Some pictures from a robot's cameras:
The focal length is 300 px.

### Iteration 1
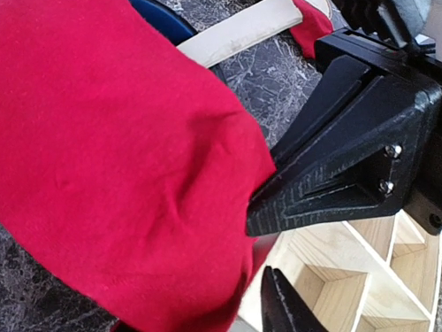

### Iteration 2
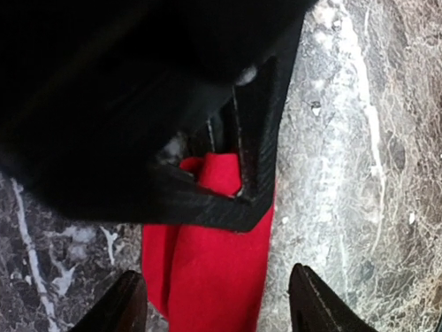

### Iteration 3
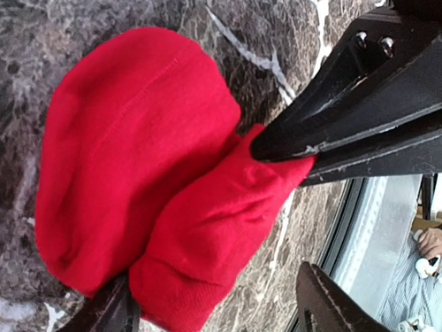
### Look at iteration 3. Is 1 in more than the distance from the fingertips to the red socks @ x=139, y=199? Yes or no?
No

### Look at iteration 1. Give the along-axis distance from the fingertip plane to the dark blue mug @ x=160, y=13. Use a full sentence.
For the fingertips to be even with the dark blue mug @ x=160, y=13, the arm must advance 2.4 in.

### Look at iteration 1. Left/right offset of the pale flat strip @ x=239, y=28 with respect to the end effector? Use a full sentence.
The left/right displacement of the pale flat strip @ x=239, y=28 relative to the tool tip is 0.3 in to the right.

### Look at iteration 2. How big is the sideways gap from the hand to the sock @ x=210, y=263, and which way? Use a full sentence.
The sideways correction needed to align the end effector with the sock @ x=210, y=263 is 0.1 in to the left.

